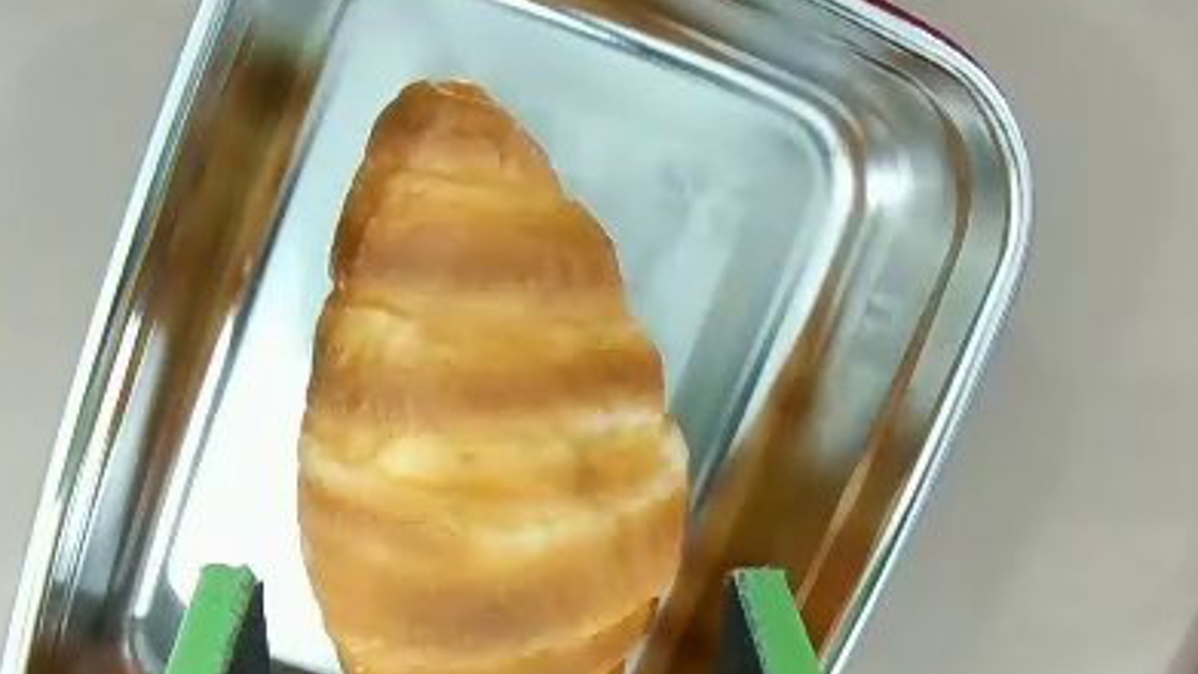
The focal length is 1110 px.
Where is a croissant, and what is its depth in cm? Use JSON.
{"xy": [485, 451], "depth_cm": 17.1}
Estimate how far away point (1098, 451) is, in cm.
22.6
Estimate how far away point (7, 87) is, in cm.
19.9
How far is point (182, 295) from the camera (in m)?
0.182
